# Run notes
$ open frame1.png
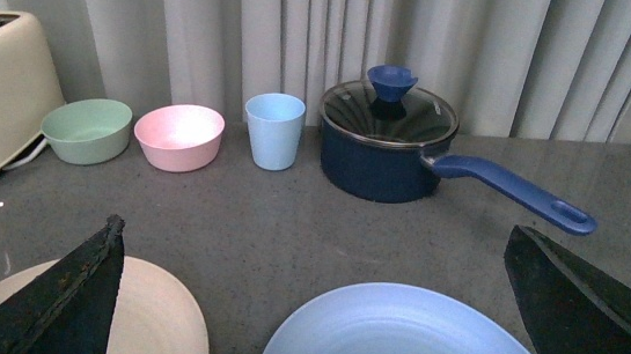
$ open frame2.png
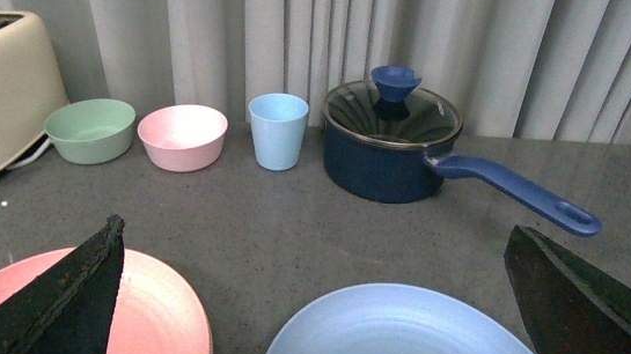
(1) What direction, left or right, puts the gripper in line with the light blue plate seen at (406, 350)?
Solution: right
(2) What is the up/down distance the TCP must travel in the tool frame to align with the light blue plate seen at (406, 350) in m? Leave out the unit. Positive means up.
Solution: -0.270
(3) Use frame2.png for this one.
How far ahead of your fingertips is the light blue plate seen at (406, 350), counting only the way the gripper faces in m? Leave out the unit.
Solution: 0.160
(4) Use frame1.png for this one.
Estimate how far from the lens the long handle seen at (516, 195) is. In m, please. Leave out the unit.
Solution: 0.438
